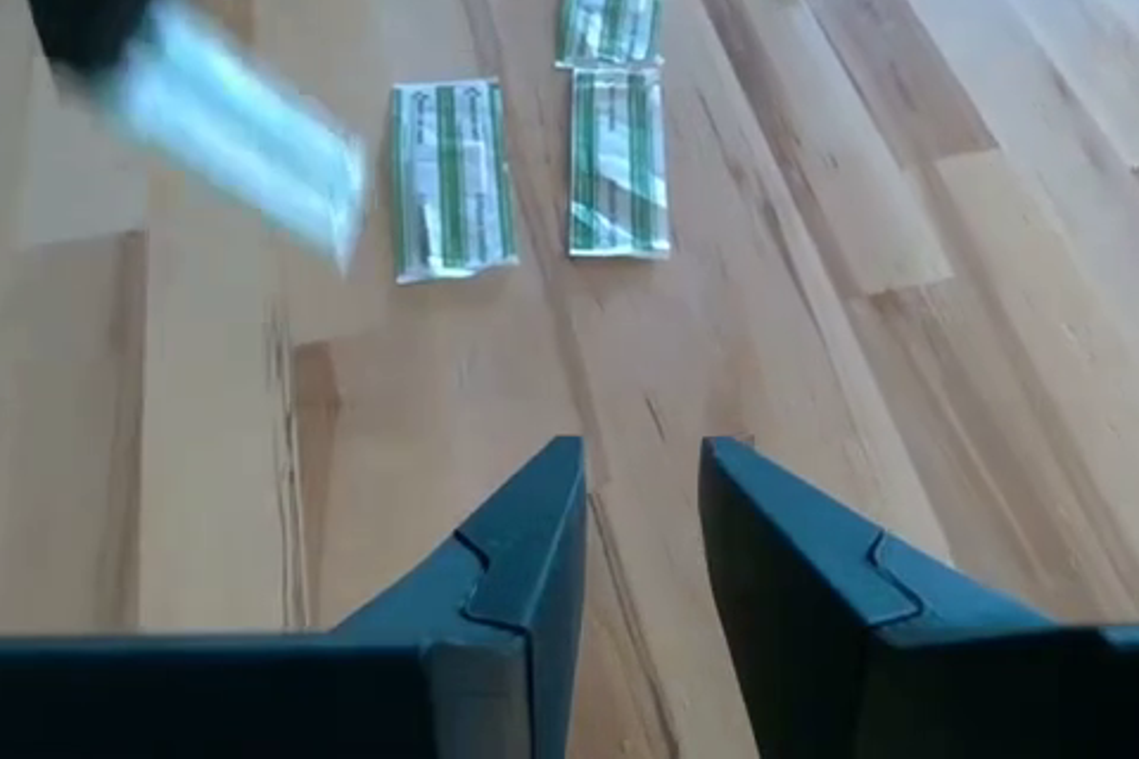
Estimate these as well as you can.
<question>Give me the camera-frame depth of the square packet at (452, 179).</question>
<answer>27.5 centimeters.</answer>
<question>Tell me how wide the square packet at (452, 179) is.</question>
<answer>4.0 centimeters.</answer>
